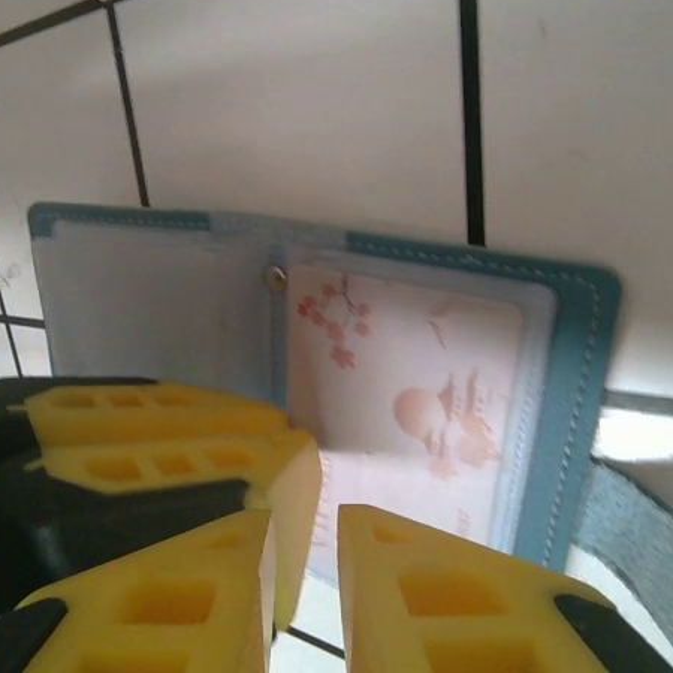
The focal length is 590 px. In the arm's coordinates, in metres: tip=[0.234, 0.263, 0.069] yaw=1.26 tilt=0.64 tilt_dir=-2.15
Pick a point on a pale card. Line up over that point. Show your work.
Pale card: at (413, 403)
Spot straight below the gripper: (443, 410)
Gap right in the picture: about -0.007 m
Gap up in the picture: about 0.000 m
Picture right, in the arm's axes = (cos(yaw), sin(yaw)) = (cos(1.26), sin(1.26)) = (0.306, 0.952)
Picture up, in the arm's axes = (-sin(yaw), cos(yaw)) = (-0.952, 0.306)
Move = gap right * picture right + gap up * picture up = -0.007 * (0.306, 0.952) + 0.000 * (-0.952, 0.306) = (-0.002, -0.007) m
Goal = tip + move = (0.234, 0.263) + (-0.002, -0.007) = (0.232, 0.256) m
Length of the move = sqrt((-0.002)^2 + (-0.007)^2) = 0.007 m
Lined up already (within 0.02 m)? 0.007 < 0.02, so yes
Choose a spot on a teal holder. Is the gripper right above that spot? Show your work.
Teal holder: at (189, 307)
Spot straight below the gripper: (443, 410)
Gap right in the picture: about -0.082 m
Gap up in the picture: about 0.011 m
Picture right, in the arm's axes = (cos(yaw), sin(yaw)) = (cos(1.26), sin(1.26)) = (0.306, 0.952)
Picture up, in the arm's axes = (-sin(yaw), cos(yaw)) = (-0.952, 0.306)
Move = gap right * picture right + gap up * picture up = -0.082 * (0.306, 0.952) + 0.011 * (-0.952, 0.306) = (-0.036, -0.075) m
Goal = tip + move = (0.234, 0.263) + (-0.036, -0.075) = (0.198, 0.188) m
Length of the move = sqrt((-0.036)^2 + (-0.075)^2) = 0.083 m
Lined up (within 0.02 m)? 0.083 >= 0.02, so no
